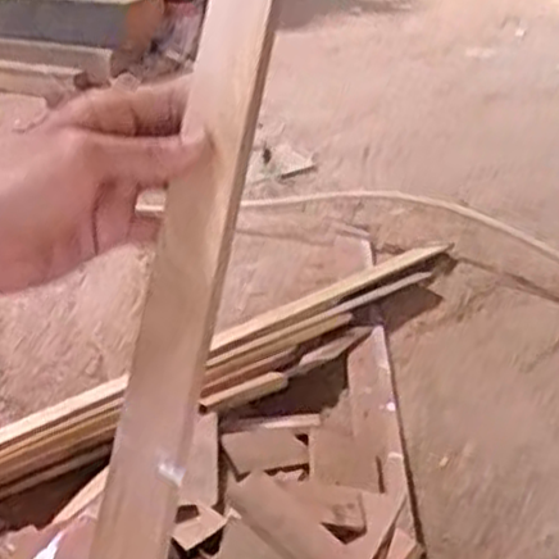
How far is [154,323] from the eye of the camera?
440 mm

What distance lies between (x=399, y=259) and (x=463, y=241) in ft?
0.215

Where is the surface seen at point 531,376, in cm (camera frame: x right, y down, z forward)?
(21.3, 8.3, 82.3)

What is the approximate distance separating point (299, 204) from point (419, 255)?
16.8 centimetres

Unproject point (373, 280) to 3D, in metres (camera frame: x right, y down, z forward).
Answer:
(0.093, 0.001, 0.947)

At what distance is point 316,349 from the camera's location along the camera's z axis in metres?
0.853

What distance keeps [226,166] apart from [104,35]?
1367 millimetres

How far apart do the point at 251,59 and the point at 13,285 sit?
6.05 inches

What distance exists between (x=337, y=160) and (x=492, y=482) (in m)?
0.624

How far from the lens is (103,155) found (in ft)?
1.351

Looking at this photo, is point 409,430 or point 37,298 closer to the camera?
point 409,430

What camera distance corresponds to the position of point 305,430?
75.5 centimetres

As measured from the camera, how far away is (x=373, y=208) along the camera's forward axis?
1.062 m

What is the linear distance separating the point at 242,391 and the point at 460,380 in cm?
19.2

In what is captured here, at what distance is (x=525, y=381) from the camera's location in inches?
32.24

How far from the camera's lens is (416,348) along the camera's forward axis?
2.857 feet

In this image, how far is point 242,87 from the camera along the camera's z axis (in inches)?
17.35

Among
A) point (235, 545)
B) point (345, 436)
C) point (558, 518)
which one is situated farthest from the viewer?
point (345, 436)

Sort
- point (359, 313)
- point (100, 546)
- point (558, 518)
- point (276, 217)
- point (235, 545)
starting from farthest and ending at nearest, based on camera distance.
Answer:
point (276, 217) → point (359, 313) → point (558, 518) → point (235, 545) → point (100, 546)

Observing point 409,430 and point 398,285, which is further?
point 398,285

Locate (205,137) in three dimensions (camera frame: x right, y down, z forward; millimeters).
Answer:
(-35, -67, 440)

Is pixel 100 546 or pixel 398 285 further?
pixel 398 285

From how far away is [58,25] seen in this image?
5.685ft
